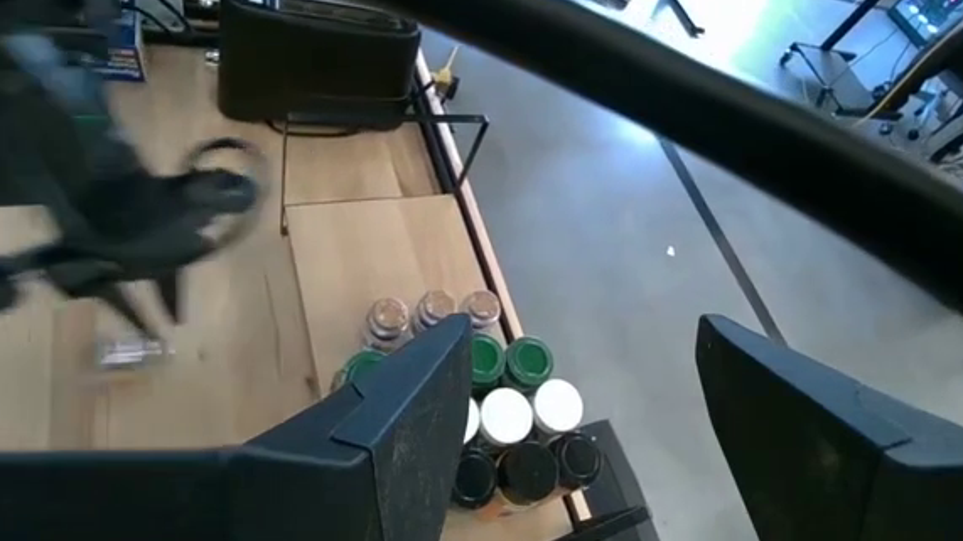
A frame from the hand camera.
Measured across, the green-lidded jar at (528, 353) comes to 4.2 centimeters.
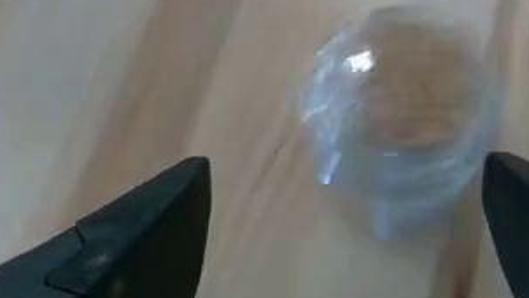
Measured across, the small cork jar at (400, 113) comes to 5.6 centimeters.
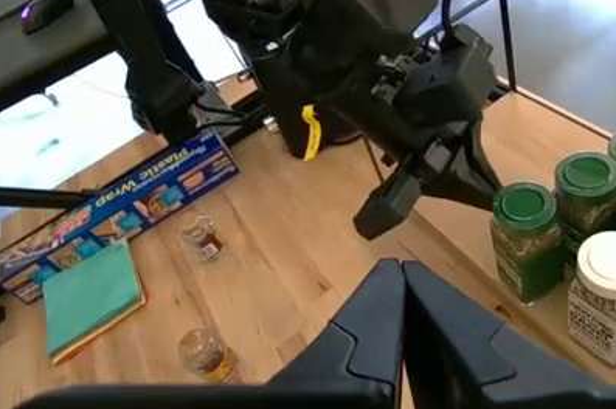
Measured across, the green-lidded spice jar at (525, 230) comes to 5.2 centimeters.
